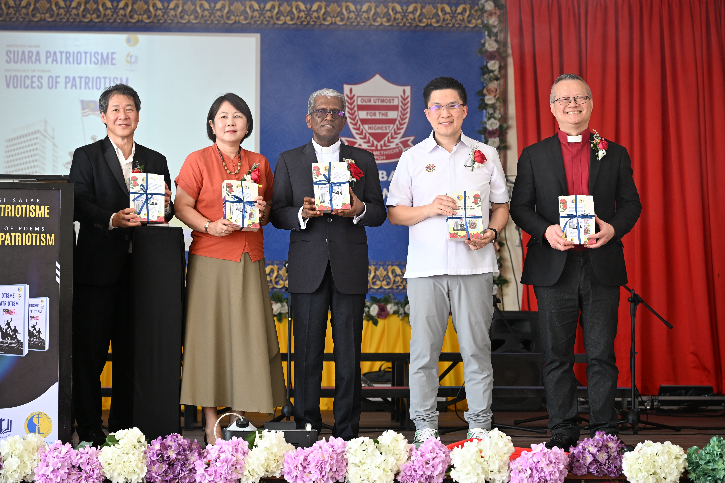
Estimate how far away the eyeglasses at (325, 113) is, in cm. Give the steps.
Endpoints: (312, 113), (345, 114)
True size ≈ 14.4 cm
Apparent size = √((345 - 312)² + (114 - 113)²) = 33 px
Focal length ≈ 2410 px
Distance = focal length × true size / apparent size = 2410 × 14.4 / 33 = 1051.6 cm
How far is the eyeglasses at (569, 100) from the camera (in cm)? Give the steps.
Endpoints: (552, 102), (591, 99)
True size ≈ 17.1 cm
Apparent size = √((591 - 552)² + (102 - 99)²) = 39 px
Distance = focal length × true size / apparent size = 2410 × 17.1 / 39 = 1056.7 cm
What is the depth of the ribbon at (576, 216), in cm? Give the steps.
Endpoints: (576, 194), (576, 245)
True size ≈ 21.4 cm
Apparent size = 245 - 194 = 51 px
Distance = focal length × true size / apparent size = 2410 × 21.4 / 51 = 1011.3 cm
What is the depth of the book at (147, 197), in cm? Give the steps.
Endpoints: (146, 173), (146, 221)
True size ≈ 20.8 cm
Apparent size = 221 - 173 = 48 px
Distance = focal length × true size / apparent size = 2410 × 20.8 / 48 = 1044.3 cm
